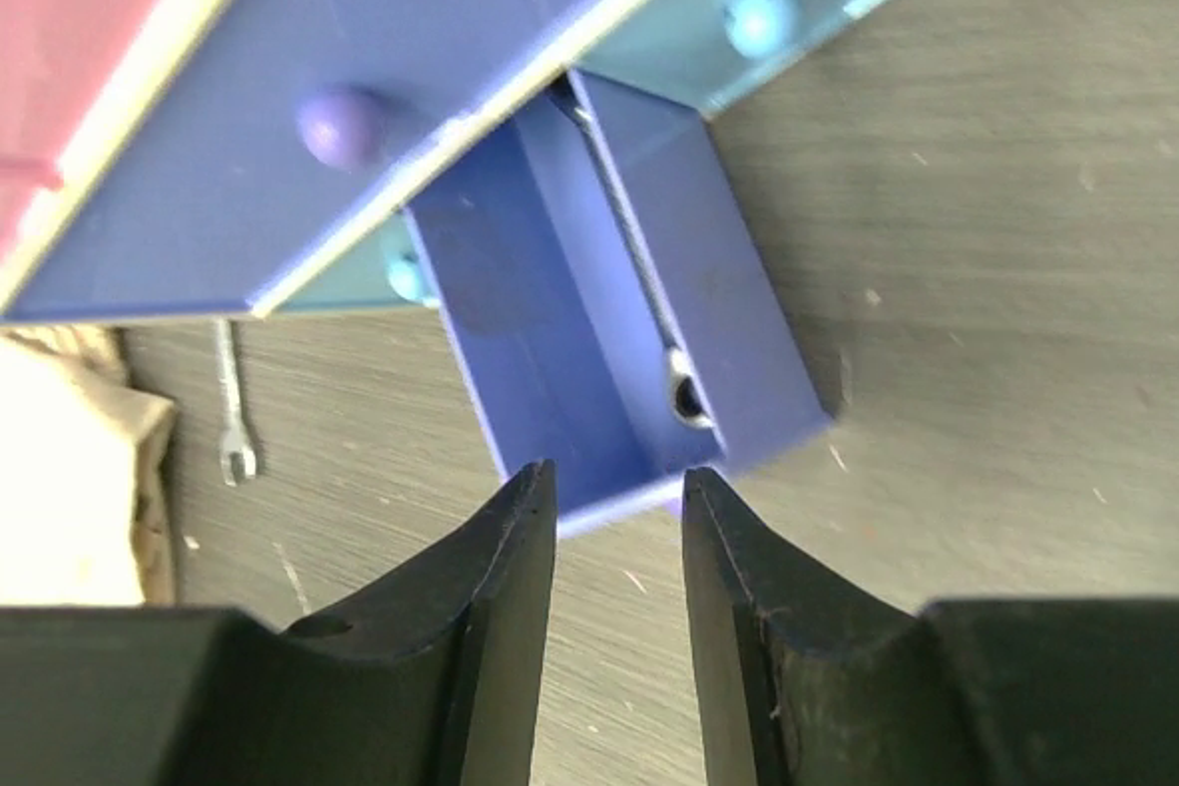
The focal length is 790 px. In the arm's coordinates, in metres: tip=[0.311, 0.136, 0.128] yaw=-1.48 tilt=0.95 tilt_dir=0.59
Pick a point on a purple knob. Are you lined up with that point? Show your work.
Purple knob: at (340, 120)
Where the gripper would land if it went straight down: (750, 443)
Error right in the image ≈ -0.067 m
Error up in the image ≈ 0.075 m
Image right, in the arm's axes = (cos(yaw), sin(yaw)) = (cos(-1.48), sin(-1.48)) = (0.091, -0.996)
Image up, in the arm's axes = (-sin(yaw), cos(yaw)) = (0.996, 0.091)
Move = error right × image right + error up × image up = -0.067 × (0.091, -0.996) + 0.075 × (0.996, 0.091) = (0.069, 0.074) m
Goal = tip + move = (0.311, 0.136) + (0.069, 0.074) = (0.380, 0.210) m
Distance to move = √(0.069² + 0.074²) = 0.101 m
Lined up (within 0.02 m)? 0.101 ≥ 0.02, so no
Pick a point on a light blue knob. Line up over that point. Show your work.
Light blue knob: at (765, 18)
Where the gripper would land if it went straight down: (750, 443)
Error right in the image ≈ 0.000 m
Error up in the image ≈ 0.107 m
Image right, in the arm's axes = (cos(yaw), sin(yaw)) = (cos(-1.48), sin(-1.48)) = (0.091, -0.996)
Image up, in the arm's axes = (-sin(yaw), cos(yaw)) = (0.996, 0.091)
Move = error right × image right + error up × image up = 0.000 × (0.091, -0.996) + 0.107 × (0.996, 0.091) = (0.107, 0.010) m
Goal = tip + move = (0.311, 0.136) + (0.107, 0.010) = (0.418, 0.146) m
Distance to move = √(0.107² + 0.010²) = 0.107 m
Lined up to begin with (within 0.02 m)? 0.107 ≥ 0.02, so no
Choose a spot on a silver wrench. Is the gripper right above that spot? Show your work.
Silver wrench: at (236, 443)
Where the gripper would land if it went straight down: (750, 443)
Error right in the image ≈ -0.337 m
Error up in the image ≈ -0.035 m
Image right, in the arm's axes = (cos(yaw), sin(yaw)) = (cos(-1.48), sin(-1.48)) = (0.091, -0.996)
Image up, in the arm's axes = (-sin(yaw), cos(yaw)) = (0.996, 0.091)
Move = error right × image right + error up × image up = -0.337 × (0.091, -0.996) + (-0.035) × (0.996, 0.091) = (-0.066, 0.332) m
Goal = tip + move = (0.311, 0.136) + (-0.066, 0.332) = (0.245, 0.468) m
Distance to move = √((-0.066)² + 0.332²) = 0.338 m
Lined up (within 0.02 m)? 0.338 ≥ 0.02, so no
